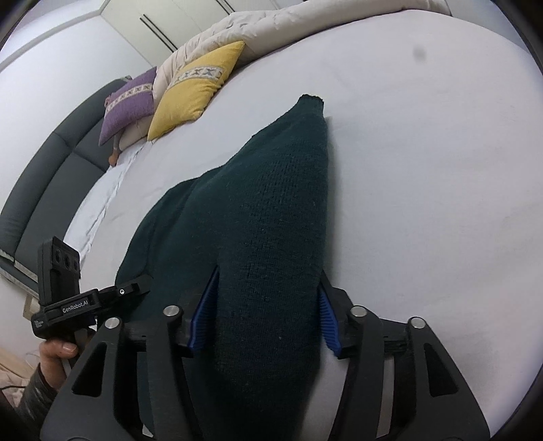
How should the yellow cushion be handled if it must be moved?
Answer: Grasp it gently by one edge.
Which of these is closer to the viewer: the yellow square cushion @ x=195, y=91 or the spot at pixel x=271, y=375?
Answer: the spot at pixel x=271, y=375
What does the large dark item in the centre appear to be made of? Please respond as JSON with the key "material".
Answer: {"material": "fabric"}
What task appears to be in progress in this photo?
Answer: A dark cloth item is apparently being lifted or arranged on a bed with two grippers.
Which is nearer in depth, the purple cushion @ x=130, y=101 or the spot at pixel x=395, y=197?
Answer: the spot at pixel x=395, y=197
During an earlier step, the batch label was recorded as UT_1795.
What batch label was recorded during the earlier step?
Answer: The batch label recorded during the earlier step was UT_1795.
